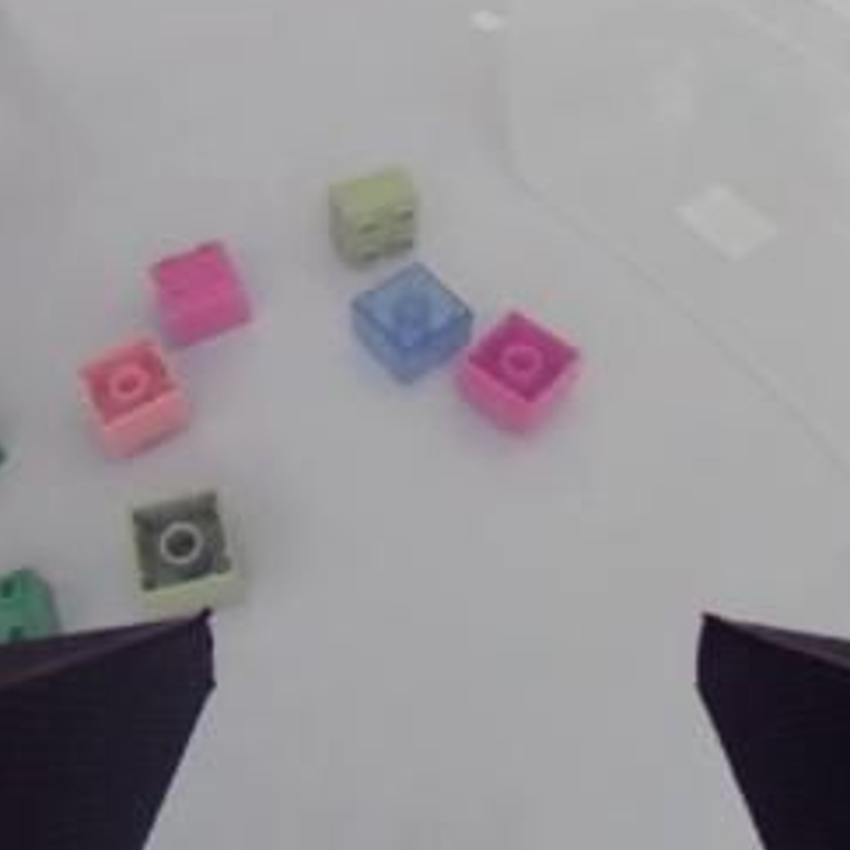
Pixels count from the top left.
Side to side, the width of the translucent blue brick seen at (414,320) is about 3.6 centimetres.
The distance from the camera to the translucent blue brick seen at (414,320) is 28.3 centimetres.
